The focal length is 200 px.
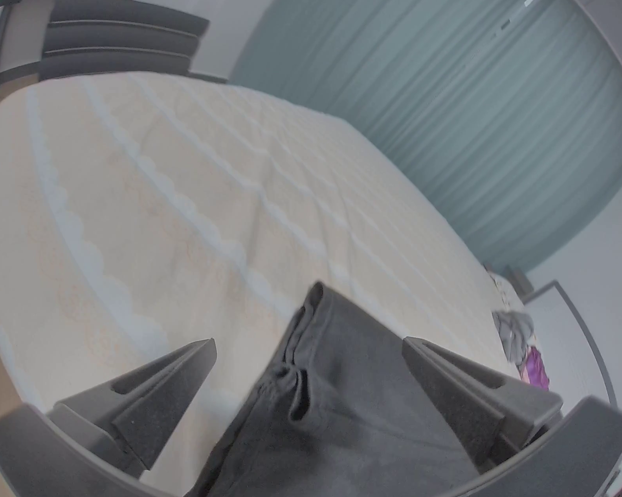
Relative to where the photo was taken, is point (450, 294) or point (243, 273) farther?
point (450, 294)

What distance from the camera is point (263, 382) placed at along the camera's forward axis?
106 mm

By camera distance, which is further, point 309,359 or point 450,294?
point 450,294

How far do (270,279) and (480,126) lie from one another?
1.716 meters

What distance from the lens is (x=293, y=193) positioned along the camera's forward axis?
242 millimetres

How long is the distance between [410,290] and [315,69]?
5.833 ft

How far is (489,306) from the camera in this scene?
2.000ft

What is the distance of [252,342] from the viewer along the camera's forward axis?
0.118 meters

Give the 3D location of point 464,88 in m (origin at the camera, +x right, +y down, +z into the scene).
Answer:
(1.045, -1.076, 0.940)

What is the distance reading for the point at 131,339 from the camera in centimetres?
7.7

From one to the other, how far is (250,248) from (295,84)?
1.831 metres

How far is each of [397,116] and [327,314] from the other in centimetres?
159.2

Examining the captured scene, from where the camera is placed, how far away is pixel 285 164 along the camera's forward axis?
0.903 ft

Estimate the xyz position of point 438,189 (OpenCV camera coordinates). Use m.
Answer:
(0.966, -0.444, 1.355)

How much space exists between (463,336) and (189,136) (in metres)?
0.519

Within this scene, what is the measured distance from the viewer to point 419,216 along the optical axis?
2.075 ft

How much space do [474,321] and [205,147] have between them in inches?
24.19

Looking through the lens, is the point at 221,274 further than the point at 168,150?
No

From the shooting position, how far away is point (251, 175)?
0.213 metres

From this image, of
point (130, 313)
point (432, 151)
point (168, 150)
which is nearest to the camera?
point (130, 313)

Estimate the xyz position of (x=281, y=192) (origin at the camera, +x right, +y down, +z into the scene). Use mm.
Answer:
(-34, -63, 226)

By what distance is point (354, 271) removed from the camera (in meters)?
0.221

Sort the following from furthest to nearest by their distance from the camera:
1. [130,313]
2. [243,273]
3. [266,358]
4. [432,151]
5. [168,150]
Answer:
[432,151] → [168,150] → [243,273] → [266,358] → [130,313]
